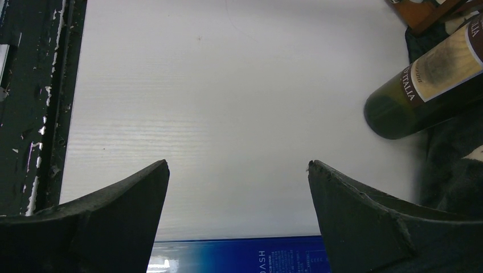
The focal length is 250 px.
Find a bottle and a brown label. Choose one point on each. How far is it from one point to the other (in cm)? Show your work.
Bottle: pixel (435, 90), depth ≈ 24.5 cm
Brown label: pixel (450, 65), depth ≈ 22.7 cm
Offset across the image ≈ 2.0 cm
Depth offset = 24.5 - 22.7 = 1.8 cm
Total distance = √(offset across the image² + depth offset²) = √(2.0² + 1.8²) = 2.7 cm
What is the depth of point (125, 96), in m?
0.286
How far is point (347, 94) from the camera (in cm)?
34.9
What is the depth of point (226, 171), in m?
0.279
